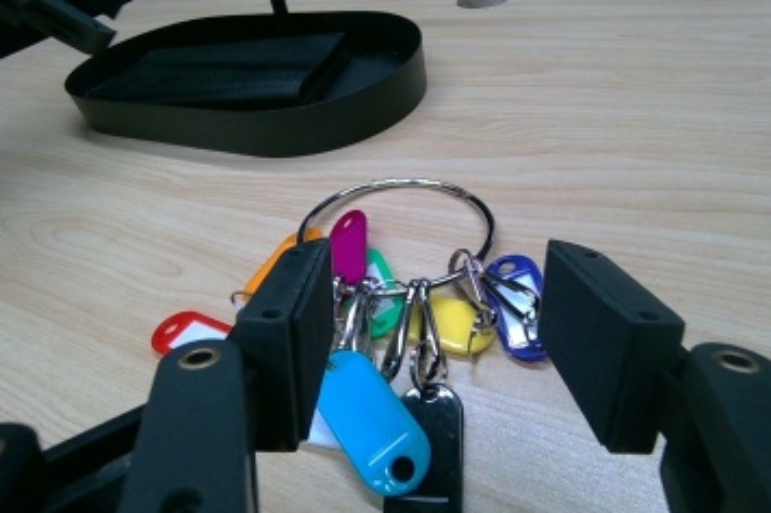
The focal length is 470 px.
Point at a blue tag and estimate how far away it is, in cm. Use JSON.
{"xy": [375, 429], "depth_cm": 13.6}
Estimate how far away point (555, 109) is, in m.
0.274
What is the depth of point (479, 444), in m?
0.141
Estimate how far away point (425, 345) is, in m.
0.158
